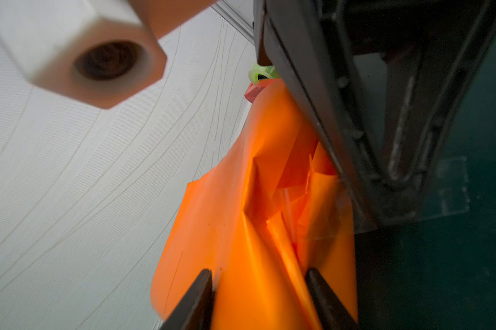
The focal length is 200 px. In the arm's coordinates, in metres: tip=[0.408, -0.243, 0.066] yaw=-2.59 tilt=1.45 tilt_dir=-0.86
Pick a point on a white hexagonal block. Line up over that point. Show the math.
White hexagonal block: at (82, 50)
Going straight down, the gripper lands at: (259, 283)
Offset right in the image ≈ 0.049 m (as if seen from straight overhead; perspective puts the point's pixel left of the landing spot)
Offset up in the image ≈ 0.009 m
Image right, in the arm's axes = (cos(yaw), sin(yaw)) = (cos(-2.59), sin(-2.59)) = (-0.852, -0.524)
Image up, in the arm's axes = (-sin(yaw), cos(yaw)) = (0.524, -0.852)
Move = offset right × image right + offset up × image up = 0.049 × (-0.852, -0.524) + 0.009 × (0.524, -0.852) = (-0.037, -0.033) m
New position = tip + move = (0.408, -0.243) + (-0.037, -0.033) = (0.371, -0.276) m
Distance to move = √((-0.037)² + (-0.033)²) = 0.050 m
Lined up already (within 0.02 m)? 0.050 ≥ 0.02, so no
